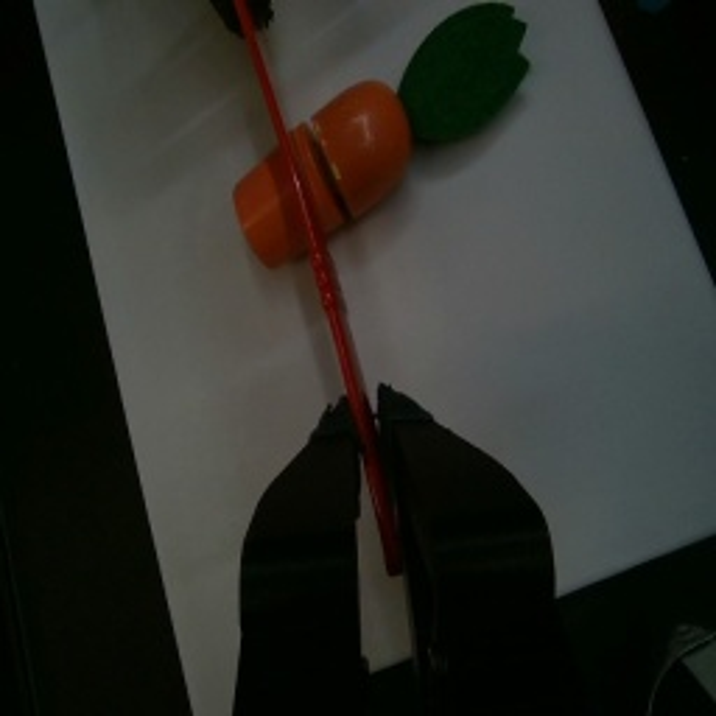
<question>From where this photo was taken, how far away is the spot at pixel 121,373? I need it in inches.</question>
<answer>I'd say 9.0 inches.</answer>
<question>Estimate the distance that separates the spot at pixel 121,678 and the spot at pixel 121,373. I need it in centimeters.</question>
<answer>~11.3 centimeters</answer>
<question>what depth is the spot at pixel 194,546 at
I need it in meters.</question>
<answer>0.210 meters, roughly.</answer>
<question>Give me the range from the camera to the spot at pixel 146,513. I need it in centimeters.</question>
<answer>21.8 centimeters from the camera.</answer>
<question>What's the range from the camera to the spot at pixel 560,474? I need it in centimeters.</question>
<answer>Maybe 17.6 centimeters.</answer>
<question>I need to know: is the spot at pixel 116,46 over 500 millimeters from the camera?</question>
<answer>no</answer>
